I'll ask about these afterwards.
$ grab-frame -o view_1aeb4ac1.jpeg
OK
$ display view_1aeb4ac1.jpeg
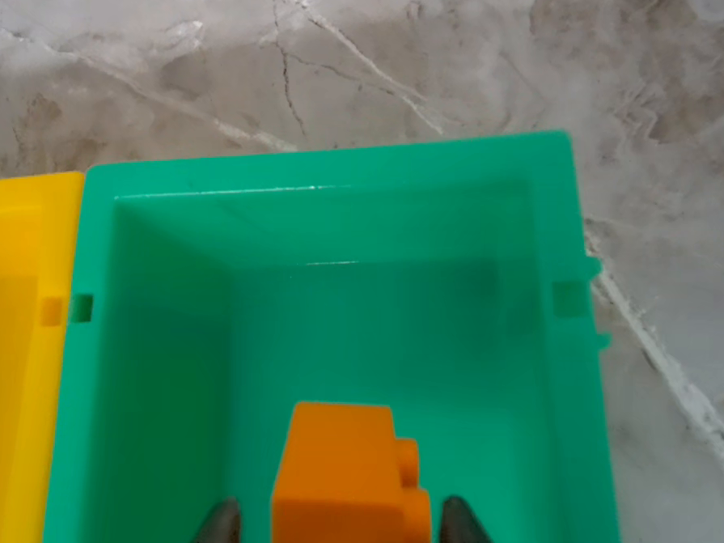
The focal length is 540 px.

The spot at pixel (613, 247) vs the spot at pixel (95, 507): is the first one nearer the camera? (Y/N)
N
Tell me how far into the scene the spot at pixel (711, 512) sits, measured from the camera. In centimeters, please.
about 17.1 cm
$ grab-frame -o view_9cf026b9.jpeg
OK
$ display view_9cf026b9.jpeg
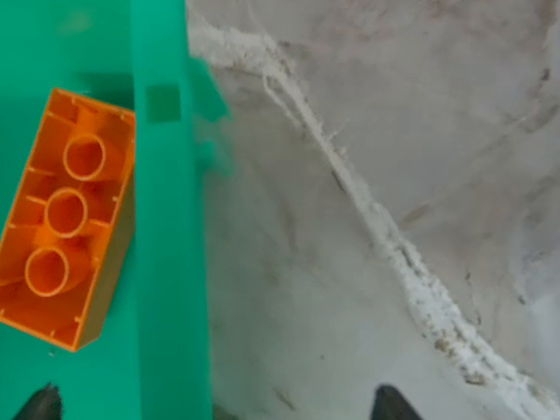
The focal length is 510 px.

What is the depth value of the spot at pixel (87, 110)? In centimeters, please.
about 14.8 cm
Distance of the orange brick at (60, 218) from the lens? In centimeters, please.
about 14.3 cm
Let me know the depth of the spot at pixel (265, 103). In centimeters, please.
about 16.8 cm
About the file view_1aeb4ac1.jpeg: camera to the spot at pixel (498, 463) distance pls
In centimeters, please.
about 17.9 cm
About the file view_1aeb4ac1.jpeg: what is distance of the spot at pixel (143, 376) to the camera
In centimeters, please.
about 14.7 cm
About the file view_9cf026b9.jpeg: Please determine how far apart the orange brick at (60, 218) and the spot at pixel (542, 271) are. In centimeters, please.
about 14.1 cm
